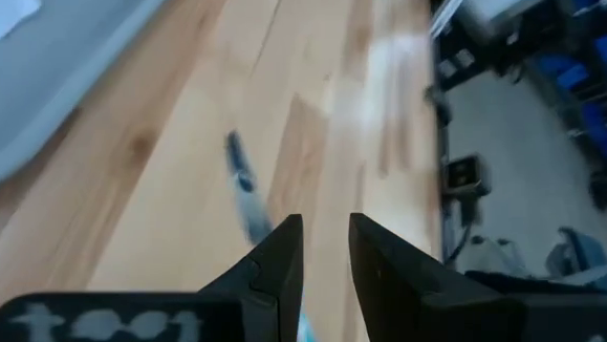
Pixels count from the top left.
Question: Depth reading at pixel (582, 258) in meters? Number only.
Answer: 2.049

Question: Pixel (213, 34) — depth in meters? Number only.
Answer: 0.274

Question: Where along the depth axis is pixel (533, 214), counting from the camera in meters? Number only.
Answer: 3.069

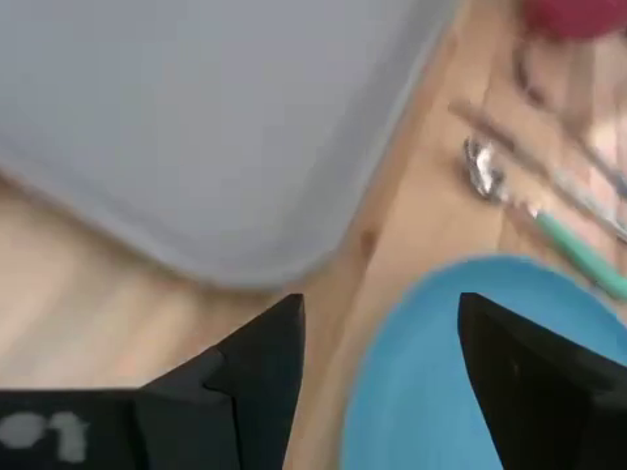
Question: Depth reading at pixel (8, 38) in meters? Number only.
Answer: 0.240

Question: Pixel (76, 253) — depth in meters? Number only.
Answer: 0.204

Question: Where along the depth axis is pixel (195, 389), counting from the camera in meters? Number only.
Answer: 0.062

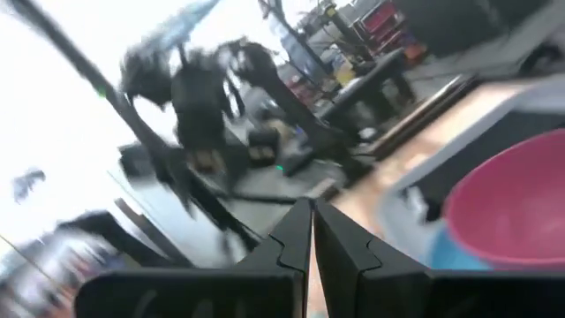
Question: Depth reading at pixel (524, 116) in meters? Number only.
Answer: 0.448

Question: Pixel (522, 109) — depth in meters? Number only.
Answer: 0.468

Question: Where along the depth axis is pixel (338, 33), counting from the camera in meters? Number only.
Answer: 1.615

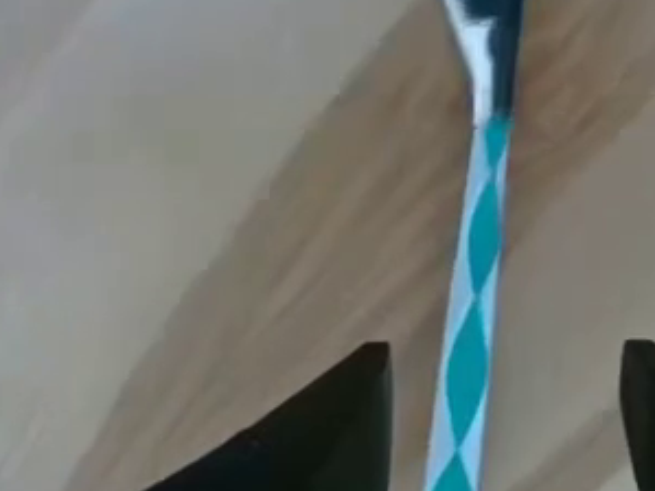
Question: Depth reading at pixel (161, 139) in meters? Number only.
Answer: 0.147

Question: Pixel (316, 1) — depth in meters? Number only.
Answer: 0.135

Question: Where along the depth axis is pixel (309, 349), counting from the camera in meters? Number only.
Answer: 0.161

